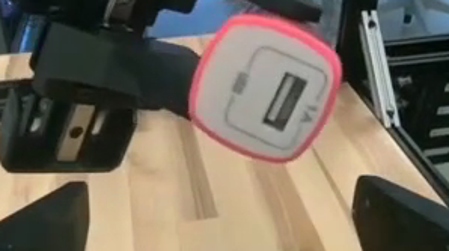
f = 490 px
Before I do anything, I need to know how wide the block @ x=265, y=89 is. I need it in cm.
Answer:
2.9 cm
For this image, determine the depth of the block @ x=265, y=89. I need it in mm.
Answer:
100 mm
